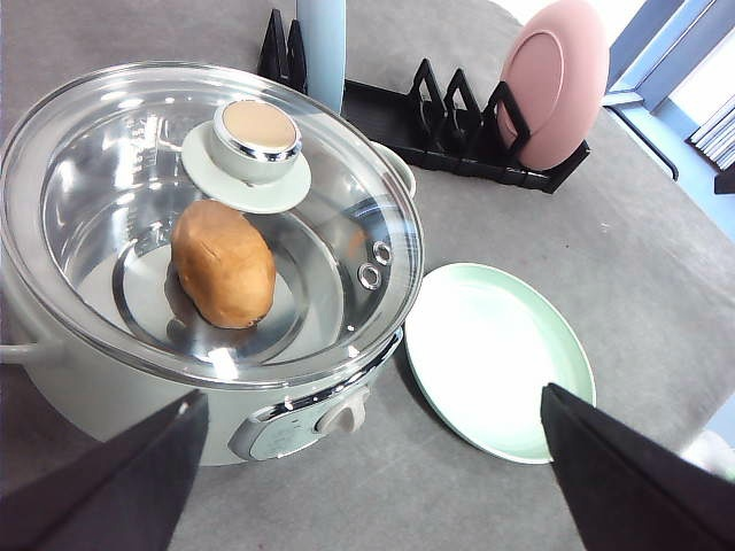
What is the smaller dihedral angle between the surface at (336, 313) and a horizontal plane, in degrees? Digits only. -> 63
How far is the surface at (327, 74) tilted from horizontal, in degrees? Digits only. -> 83
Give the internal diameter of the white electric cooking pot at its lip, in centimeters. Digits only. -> 22
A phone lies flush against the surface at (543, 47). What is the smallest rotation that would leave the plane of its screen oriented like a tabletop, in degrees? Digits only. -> 79
